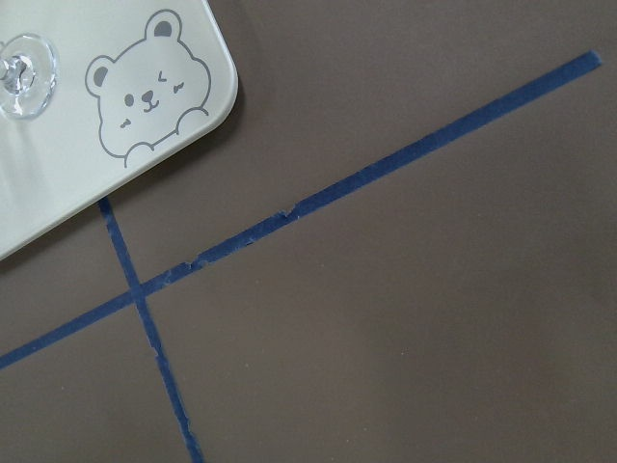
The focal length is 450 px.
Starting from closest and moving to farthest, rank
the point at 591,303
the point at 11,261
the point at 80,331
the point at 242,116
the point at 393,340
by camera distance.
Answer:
the point at 591,303, the point at 393,340, the point at 242,116, the point at 80,331, the point at 11,261

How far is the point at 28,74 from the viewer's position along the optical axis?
14.21 inches

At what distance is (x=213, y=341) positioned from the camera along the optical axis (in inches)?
12.13

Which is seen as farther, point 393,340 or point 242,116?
point 242,116

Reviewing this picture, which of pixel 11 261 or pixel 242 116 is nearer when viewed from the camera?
pixel 242 116

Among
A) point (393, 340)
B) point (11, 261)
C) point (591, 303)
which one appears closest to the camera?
point (591, 303)

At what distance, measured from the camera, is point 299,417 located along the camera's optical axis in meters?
0.287

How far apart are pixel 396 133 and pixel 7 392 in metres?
0.378

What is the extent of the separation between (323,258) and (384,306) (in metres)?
0.048

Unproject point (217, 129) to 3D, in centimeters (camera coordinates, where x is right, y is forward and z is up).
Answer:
(-6.4, 30.8, 6.9)

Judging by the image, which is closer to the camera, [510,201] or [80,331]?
[510,201]

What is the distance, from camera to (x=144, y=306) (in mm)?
327

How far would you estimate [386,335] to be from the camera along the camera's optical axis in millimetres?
270

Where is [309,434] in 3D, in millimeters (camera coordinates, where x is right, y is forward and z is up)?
(0, 285, -131)

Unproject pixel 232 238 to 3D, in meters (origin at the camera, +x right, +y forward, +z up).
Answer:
(-0.052, 0.304, -0.006)

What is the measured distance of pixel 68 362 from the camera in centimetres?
35.1

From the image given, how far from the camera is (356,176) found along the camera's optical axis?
0.276 m

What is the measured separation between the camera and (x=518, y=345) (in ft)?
0.807

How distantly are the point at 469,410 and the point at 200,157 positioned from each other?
0.235 metres

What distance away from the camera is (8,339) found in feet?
1.225

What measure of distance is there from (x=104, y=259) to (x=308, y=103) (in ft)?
0.639

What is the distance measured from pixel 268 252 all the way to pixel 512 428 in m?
0.176

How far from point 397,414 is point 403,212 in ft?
0.396
